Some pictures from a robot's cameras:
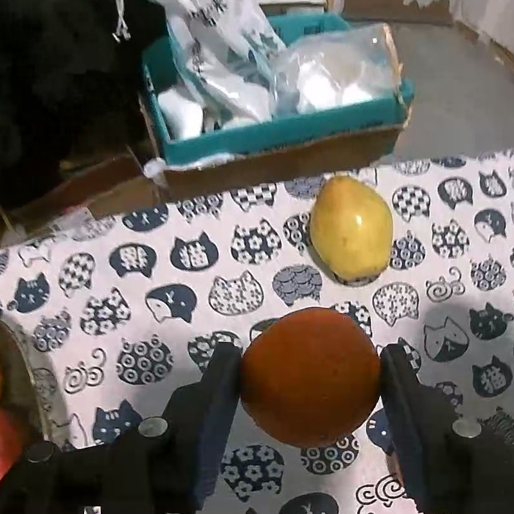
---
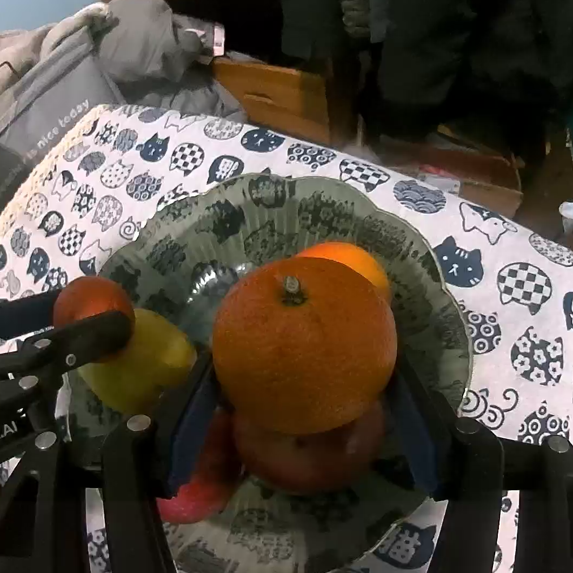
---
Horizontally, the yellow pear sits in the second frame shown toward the left.
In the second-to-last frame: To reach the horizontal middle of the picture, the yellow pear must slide left.
